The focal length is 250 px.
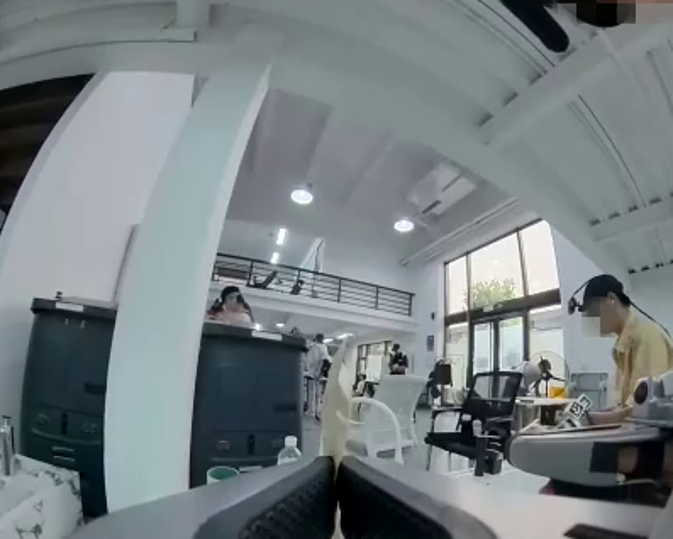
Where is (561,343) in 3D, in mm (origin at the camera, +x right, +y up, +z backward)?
(4111, -1111, -3627)

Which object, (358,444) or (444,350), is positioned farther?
(444,350)

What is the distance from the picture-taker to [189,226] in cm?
71.6

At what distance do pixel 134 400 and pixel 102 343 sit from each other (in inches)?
17.08

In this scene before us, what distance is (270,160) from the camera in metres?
5.364

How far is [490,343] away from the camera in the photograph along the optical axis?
5108mm

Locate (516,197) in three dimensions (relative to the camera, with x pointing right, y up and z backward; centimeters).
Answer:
(145.3, 65.4, -189.7)

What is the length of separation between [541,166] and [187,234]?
244.8 centimetres

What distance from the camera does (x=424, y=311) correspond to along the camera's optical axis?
686.0cm

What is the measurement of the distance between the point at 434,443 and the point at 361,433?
0.675m

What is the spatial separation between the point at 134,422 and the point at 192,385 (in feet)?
0.861

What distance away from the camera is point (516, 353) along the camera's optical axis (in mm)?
4471

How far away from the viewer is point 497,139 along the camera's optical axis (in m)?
1.512

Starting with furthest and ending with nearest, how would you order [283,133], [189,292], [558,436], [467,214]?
[467,214] > [283,133] > [189,292] > [558,436]

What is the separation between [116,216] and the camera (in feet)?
4.602

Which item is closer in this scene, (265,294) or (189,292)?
(189,292)

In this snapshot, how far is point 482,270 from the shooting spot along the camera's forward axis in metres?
5.909
